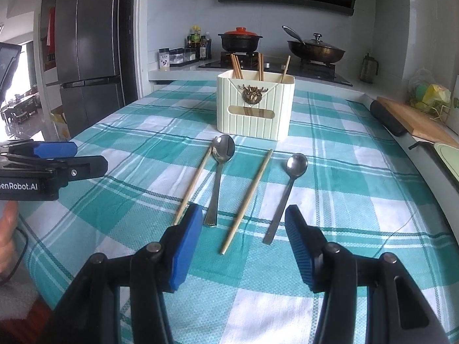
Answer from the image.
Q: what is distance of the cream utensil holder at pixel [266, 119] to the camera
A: 16.1 inches
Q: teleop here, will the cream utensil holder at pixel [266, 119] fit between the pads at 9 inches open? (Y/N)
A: Y
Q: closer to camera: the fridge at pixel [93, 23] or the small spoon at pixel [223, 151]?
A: The small spoon
